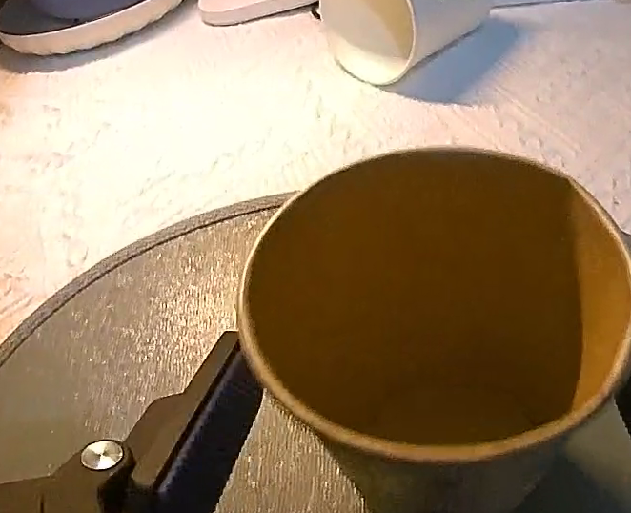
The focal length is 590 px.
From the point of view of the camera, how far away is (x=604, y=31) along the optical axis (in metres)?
0.32

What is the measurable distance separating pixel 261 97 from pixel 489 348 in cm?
21.1

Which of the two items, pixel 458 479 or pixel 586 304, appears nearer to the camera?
pixel 458 479

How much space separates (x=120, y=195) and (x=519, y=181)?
0.20 metres

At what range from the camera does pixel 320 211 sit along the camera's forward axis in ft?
0.40

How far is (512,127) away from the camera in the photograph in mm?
263

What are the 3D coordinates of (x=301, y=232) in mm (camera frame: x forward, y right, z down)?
(120, -3, -5)

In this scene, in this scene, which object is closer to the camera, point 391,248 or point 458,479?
point 458,479

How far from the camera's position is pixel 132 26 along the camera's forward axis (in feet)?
1.23

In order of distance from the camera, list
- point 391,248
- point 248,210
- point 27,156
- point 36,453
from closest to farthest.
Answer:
point 391,248 < point 36,453 < point 248,210 < point 27,156

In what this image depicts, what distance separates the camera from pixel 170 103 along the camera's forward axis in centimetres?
32.0

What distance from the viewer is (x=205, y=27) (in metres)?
0.39

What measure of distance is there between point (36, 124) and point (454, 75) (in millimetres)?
251

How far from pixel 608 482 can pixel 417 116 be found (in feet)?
0.64

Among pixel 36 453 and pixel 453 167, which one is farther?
pixel 36 453

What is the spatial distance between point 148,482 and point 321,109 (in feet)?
0.80

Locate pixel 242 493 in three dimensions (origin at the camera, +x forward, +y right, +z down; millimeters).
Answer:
(163, -24, 70)

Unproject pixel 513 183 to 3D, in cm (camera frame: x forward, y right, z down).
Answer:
(11.9, 4.2, -1.5)

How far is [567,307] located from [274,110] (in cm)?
21.7

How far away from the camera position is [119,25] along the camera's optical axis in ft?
1.20

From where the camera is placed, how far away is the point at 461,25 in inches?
11.58

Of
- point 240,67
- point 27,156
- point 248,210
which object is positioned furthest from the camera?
point 240,67

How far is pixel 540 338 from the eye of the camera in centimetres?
13.3
